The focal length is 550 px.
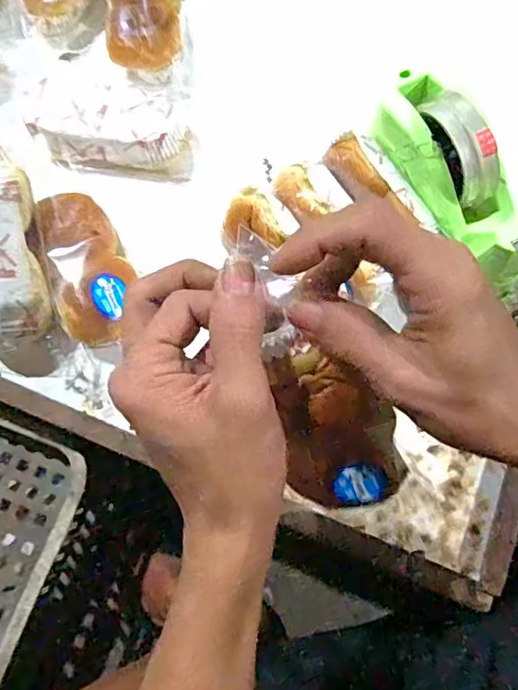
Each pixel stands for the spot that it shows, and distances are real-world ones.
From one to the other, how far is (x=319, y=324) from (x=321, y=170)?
0.858 feet

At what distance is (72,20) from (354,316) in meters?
0.501

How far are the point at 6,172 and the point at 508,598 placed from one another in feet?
1.626

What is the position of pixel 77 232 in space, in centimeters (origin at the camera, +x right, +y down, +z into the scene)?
(-15.0, -9.5, 45.7)

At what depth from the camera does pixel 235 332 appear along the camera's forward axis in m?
0.223

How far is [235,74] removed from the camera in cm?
53.8

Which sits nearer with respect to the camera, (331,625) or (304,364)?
(304,364)

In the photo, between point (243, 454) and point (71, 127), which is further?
point (71, 127)

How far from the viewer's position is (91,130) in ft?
1.557

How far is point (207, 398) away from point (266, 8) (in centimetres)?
51.4

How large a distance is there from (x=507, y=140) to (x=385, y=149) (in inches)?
6.40

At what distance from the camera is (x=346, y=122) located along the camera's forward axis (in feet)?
1.677

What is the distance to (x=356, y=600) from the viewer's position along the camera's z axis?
1.417 feet

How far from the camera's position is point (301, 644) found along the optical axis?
0.411m

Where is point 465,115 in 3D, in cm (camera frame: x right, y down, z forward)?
(15.6, -17.2, 38.7)

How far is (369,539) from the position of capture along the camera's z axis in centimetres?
44.8

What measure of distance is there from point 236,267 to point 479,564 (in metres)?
0.347

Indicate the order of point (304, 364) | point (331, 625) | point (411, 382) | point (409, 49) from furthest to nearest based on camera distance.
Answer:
point (409, 49)
point (331, 625)
point (304, 364)
point (411, 382)

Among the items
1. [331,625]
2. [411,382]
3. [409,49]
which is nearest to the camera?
[411,382]

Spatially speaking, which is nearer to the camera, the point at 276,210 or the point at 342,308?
the point at 342,308

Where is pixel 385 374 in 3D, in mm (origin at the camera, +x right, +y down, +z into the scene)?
(51, 11, 217)

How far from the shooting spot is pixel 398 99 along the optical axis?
41.9cm

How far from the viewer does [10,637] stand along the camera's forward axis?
551mm
